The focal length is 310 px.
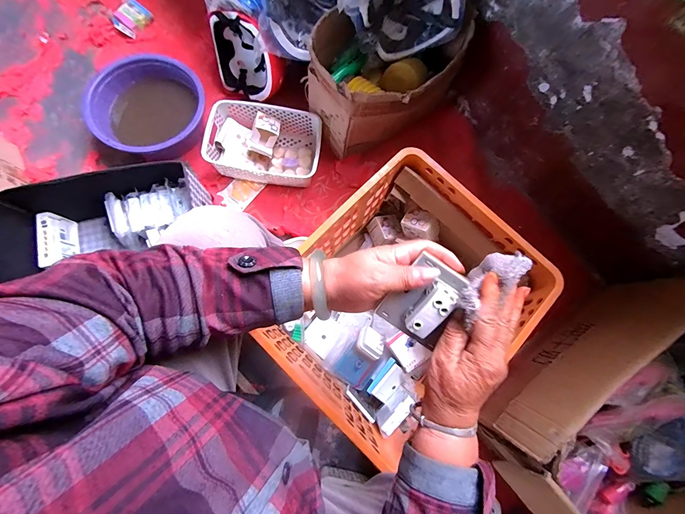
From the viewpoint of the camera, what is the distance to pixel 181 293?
0.951 ft

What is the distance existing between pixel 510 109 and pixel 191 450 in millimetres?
949

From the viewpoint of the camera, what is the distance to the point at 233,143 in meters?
0.855

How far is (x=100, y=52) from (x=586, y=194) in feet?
4.943

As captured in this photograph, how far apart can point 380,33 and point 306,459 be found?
0.830 meters

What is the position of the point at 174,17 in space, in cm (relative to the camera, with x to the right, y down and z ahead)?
(-55.3, -78.5, 101.2)

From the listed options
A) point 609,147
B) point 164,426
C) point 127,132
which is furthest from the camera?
point 127,132

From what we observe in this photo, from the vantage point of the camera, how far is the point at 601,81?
601 millimetres

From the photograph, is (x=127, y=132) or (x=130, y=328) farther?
(x=127, y=132)

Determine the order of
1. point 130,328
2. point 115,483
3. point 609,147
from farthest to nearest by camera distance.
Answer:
point 609,147 → point 130,328 → point 115,483

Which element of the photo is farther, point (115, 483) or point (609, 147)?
point (609, 147)

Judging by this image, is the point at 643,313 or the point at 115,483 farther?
the point at 643,313

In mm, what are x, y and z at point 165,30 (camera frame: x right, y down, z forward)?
(-575, -736, 1001)

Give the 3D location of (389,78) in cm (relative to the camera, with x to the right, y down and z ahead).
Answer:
(11.4, -43.3, 74.9)

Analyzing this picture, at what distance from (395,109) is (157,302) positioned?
0.646 m

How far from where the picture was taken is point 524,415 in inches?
22.86

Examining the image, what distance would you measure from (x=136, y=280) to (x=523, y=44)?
853mm

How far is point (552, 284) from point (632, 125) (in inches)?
13.97

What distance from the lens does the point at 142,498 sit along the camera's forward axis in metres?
0.188

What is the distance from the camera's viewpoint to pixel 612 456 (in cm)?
59.7

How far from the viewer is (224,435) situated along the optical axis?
0.257m

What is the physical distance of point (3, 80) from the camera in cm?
90.1

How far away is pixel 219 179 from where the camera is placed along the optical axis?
2.880ft
